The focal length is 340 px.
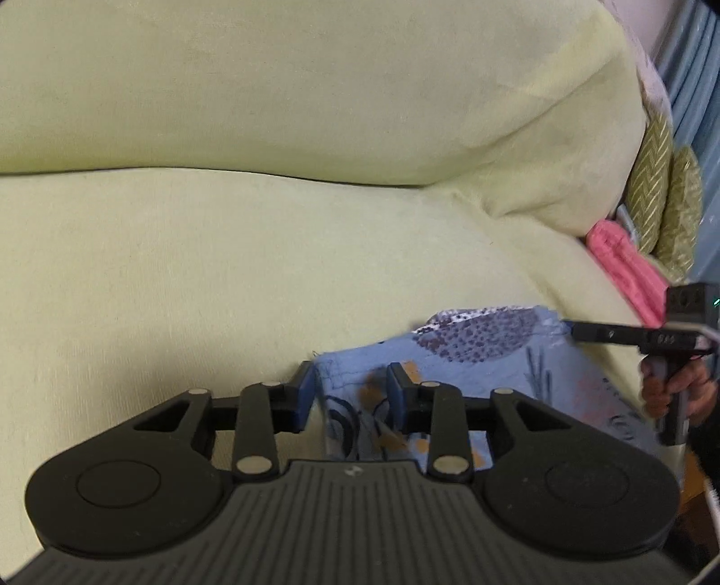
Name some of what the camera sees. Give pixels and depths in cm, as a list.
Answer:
- pink folded cloth (625, 266): 60.2 cm
- folded light-blue patterned cotton garment (472, 359): 18.1 cm
- pale yellow-green fabric-covered sofa (225, 270): 21.1 cm

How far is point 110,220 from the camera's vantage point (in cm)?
19.8

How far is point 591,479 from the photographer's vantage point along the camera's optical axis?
48 millimetres

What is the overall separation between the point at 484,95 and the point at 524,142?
0.158 metres

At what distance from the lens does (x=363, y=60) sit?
25.3 cm

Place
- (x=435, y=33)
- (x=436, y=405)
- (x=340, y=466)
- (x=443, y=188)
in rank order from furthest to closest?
(x=443, y=188), (x=435, y=33), (x=436, y=405), (x=340, y=466)

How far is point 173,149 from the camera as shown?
24.4cm

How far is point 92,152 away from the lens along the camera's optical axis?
8.06 inches

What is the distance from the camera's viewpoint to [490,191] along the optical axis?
50.7cm

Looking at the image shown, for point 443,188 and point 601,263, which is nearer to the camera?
point 443,188

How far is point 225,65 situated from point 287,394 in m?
0.252

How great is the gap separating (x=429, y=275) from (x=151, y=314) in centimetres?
23.7

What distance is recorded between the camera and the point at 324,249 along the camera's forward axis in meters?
0.271

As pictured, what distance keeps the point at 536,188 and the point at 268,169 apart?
1.477 ft

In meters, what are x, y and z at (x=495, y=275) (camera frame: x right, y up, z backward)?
(0.166, 0.017, -0.373)

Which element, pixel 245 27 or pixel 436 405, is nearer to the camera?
pixel 436 405

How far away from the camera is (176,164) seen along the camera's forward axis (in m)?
0.256

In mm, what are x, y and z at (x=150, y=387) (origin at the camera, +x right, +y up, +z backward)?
(-99, -48, -136)
